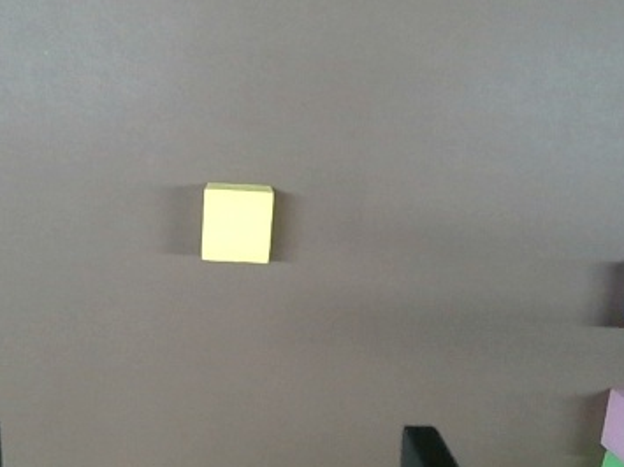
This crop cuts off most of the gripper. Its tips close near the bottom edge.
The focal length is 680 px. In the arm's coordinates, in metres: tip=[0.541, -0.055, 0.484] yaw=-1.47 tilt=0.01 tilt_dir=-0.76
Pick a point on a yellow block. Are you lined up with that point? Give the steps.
Yellow block: at (236, 209)
Spot straight below the gripper: (230, 235)
Offset right in the picture ≈ 0.006 m
Offset up in the picture ≈ 0.022 m
Picture right, in the arm's axes = (cos(yaw), sin(yaw)) = (cos(-1.47), sin(-1.47)) = (0.101, -0.995)
Picture up, in the arm's axes = (-sin(yaw), cos(yaw)) = (0.995, 0.101)
Move = offset right * picture right + offset up * picture up = 0.006 * (0.101, -0.995) + 0.022 * (0.995, 0.101) = (0.022, -0.004) m
Goal = tip + move = (0.541, -0.055) + (0.022, -0.004) = (0.563, -0.059) m
Distance to move = sqrt(0.022^2 + (-0.004)^2) = 0.022 m
Lined up (within 0.02 m)? 0.022 >= 0.02, so no
